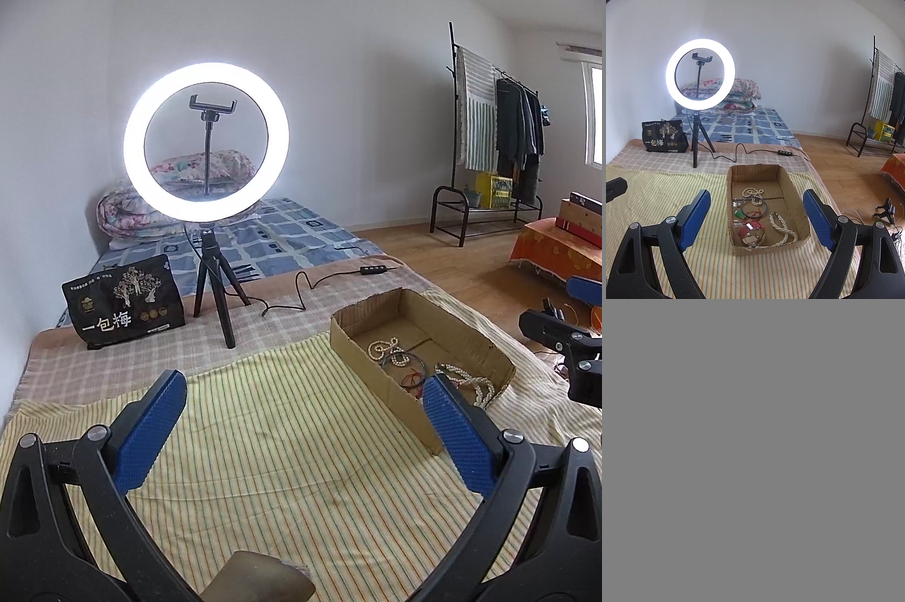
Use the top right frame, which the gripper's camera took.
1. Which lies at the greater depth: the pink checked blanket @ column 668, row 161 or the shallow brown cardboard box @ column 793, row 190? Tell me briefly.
The pink checked blanket lies farther out.
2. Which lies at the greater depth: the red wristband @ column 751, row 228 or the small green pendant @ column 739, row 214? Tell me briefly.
The small green pendant lies farther out.
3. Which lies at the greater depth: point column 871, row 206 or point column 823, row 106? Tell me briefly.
Point column 823, row 106 lies farther out.
